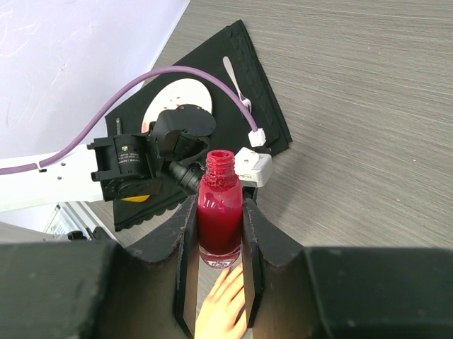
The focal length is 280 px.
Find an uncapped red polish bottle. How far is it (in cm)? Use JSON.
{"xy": [219, 212], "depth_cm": 11.6}
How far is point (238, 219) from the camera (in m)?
0.121
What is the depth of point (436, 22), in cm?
44.0
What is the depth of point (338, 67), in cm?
50.2
